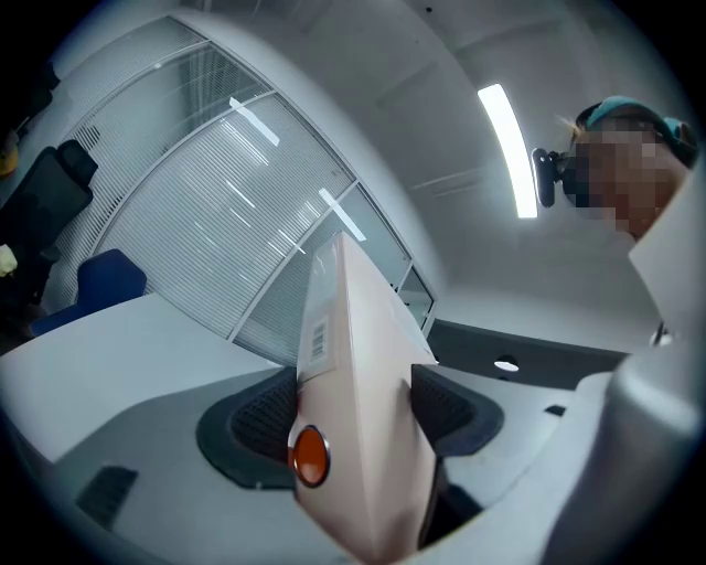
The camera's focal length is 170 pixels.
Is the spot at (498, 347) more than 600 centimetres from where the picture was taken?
No.
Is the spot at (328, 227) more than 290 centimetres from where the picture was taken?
No.
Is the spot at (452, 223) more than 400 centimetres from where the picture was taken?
No.
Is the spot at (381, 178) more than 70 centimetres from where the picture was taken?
Yes.
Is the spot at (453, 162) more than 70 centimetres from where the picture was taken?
Yes.
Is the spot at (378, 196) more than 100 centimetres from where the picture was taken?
Yes.
